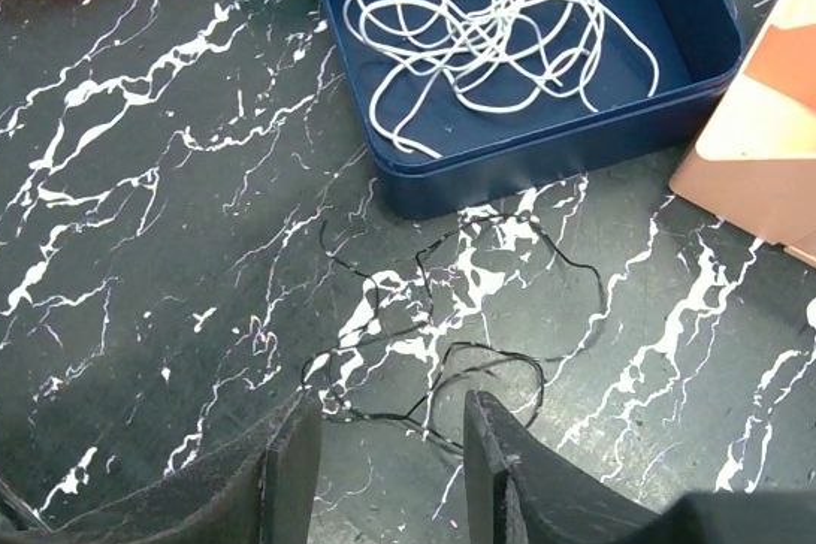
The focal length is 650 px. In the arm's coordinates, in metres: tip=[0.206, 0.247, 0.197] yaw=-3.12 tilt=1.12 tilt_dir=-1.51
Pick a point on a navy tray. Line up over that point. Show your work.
Navy tray: pixel (507, 153)
Spot straight below the gripper: (432, 451)
Error right in the image ≈ 0.040 m
Error up in the image ≈ 0.133 m
Image right, in the arm's axes = (cos(yaw), sin(yaw)) = (cos(-3.12), sin(-3.12)) = (-1.000, -0.022)
Image up, in the arm's axes = (-sin(yaw), cos(yaw)) = (0.022, -1.000)
Move = error right × image right + error up × image up = 0.040 × (-1.000, -0.022) + 0.133 × (0.022, -1.000) = (-0.037, -0.134) m
Target = tip + move = (0.206, 0.247) + (-0.037, -0.134) = (0.169, 0.113) m
Distance to move = √((-0.037)² + (-0.134)²) = 0.139 m
Lined up before the move (within 0.02 m)? 0.139 ≥ 0.02, so no
